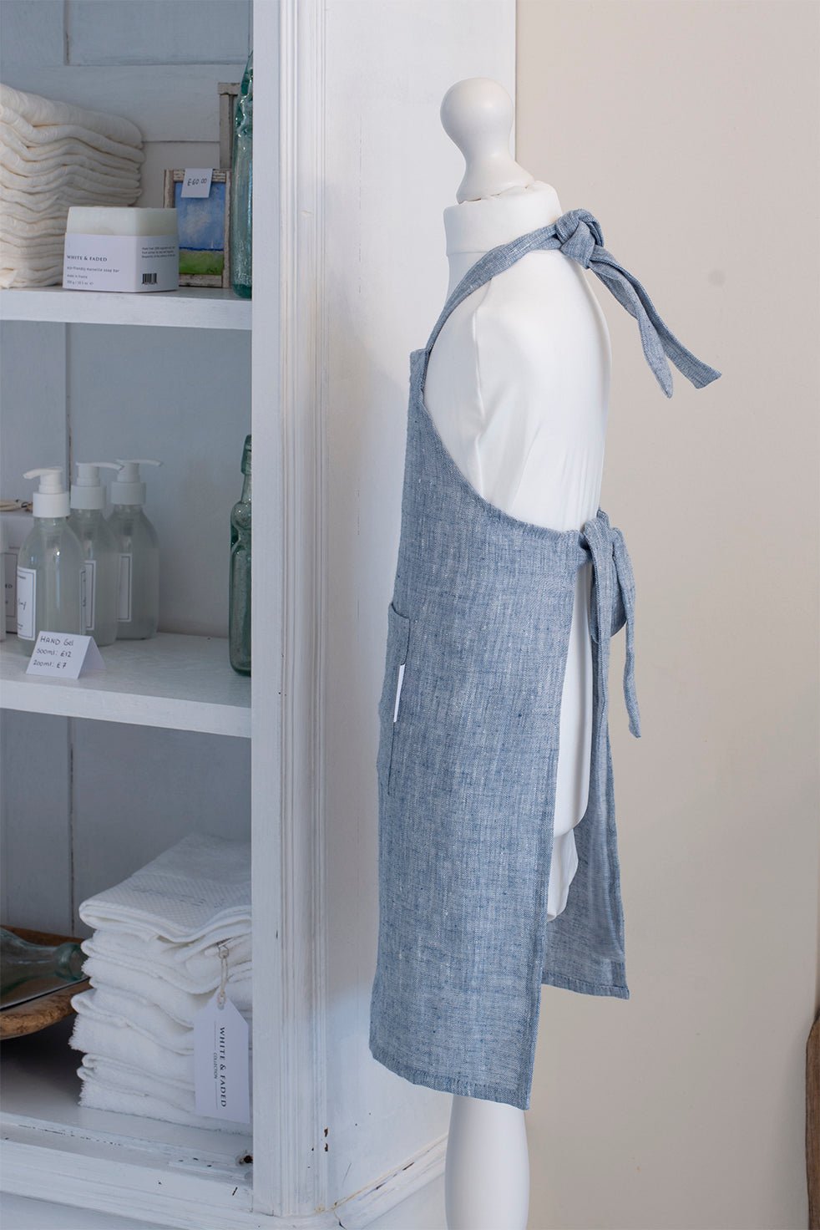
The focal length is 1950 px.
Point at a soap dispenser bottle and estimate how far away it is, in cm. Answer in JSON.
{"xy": [96, 551], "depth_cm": 207.8}
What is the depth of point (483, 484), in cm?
161.8
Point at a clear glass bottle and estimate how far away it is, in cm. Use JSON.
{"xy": [241, 190], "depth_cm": 185.1}
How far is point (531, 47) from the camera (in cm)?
206.7
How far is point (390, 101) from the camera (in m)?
1.846
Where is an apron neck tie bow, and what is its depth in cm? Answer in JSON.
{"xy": [614, 278], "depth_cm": 168.4}
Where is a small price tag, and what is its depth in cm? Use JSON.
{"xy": [221, 1062], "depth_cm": 195.1}
